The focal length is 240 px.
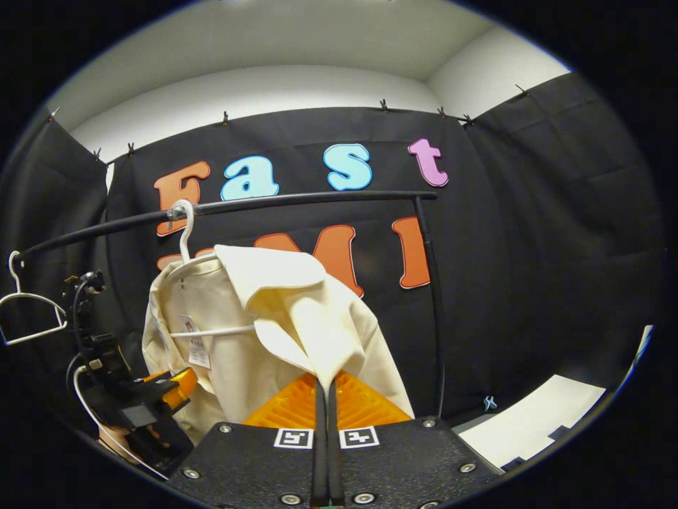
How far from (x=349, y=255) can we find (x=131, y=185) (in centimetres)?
115.9

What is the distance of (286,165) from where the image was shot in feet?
2.877

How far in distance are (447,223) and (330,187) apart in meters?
0.552

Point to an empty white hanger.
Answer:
[28, 310]

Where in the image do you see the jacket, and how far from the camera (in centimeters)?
[232,369], 23.5 centimeters

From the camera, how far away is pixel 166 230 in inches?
29.95

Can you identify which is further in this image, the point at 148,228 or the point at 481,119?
the point at 481,119

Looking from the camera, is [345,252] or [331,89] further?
[331,89]

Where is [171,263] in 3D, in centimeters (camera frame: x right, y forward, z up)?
(-23.6, 26.0, -1.4)

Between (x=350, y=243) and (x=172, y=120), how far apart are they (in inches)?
49.77

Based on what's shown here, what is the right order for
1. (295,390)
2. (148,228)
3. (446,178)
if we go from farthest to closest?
(446,178) > (148,228) > (295,390)

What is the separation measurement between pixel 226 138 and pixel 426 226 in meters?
0.994

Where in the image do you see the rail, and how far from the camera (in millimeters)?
(290, 199), 323 millimeters

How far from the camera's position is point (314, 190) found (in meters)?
0.882

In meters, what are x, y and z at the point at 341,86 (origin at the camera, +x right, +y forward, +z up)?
(0.046, 1.038, 1.158)

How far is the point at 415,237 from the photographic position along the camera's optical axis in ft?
3.000

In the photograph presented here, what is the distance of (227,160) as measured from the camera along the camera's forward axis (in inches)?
33.44

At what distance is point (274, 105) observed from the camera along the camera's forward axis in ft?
3.059

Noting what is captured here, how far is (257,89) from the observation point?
92.6cm

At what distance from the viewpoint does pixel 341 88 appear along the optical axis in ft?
3.394
